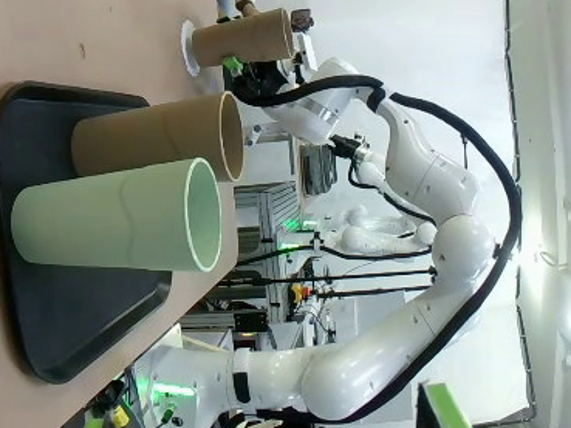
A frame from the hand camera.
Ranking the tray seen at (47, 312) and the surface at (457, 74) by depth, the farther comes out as the surface at (457, 74).
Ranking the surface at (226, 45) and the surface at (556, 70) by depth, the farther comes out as the surface at (556, 70).
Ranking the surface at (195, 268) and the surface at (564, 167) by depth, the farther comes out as the surface at (564, 167).
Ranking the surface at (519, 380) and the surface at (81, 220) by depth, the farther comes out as the surface at (519, 380).
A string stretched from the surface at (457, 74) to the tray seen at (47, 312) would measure 3.3m.
